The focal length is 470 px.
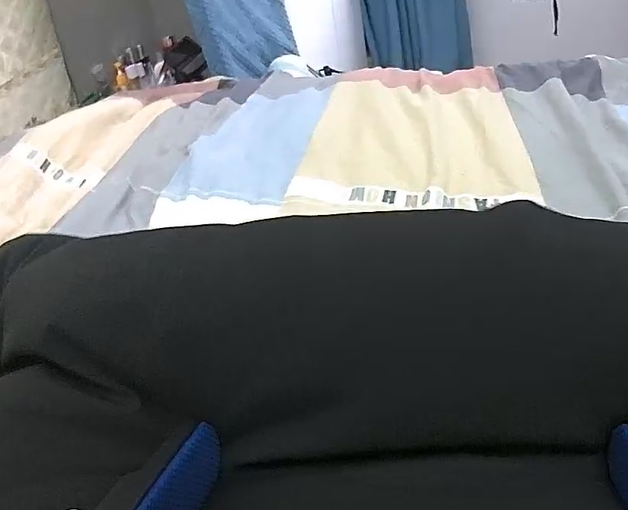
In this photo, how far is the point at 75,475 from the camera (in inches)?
4.43

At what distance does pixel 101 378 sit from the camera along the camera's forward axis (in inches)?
5.12

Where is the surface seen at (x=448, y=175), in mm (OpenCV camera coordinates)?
(117, -71, 397)

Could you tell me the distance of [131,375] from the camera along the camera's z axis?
128mm

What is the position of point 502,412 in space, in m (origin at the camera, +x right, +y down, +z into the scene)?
(0.046, 0.040, 0.105)

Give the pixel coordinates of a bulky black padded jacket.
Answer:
[415, 312]

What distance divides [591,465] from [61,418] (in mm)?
153

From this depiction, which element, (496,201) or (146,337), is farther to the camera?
(496,201)

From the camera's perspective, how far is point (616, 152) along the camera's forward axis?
0.357m

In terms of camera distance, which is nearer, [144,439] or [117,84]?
[144,439]

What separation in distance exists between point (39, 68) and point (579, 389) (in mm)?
1125

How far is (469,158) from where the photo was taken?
410mm

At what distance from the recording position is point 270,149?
49.6 centimetres

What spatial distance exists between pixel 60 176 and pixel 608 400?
0.667m

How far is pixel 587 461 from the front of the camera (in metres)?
0.097

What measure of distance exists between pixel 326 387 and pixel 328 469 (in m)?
0.022

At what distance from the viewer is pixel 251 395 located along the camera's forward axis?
121 millimetres

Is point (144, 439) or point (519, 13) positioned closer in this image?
point (144, 439)
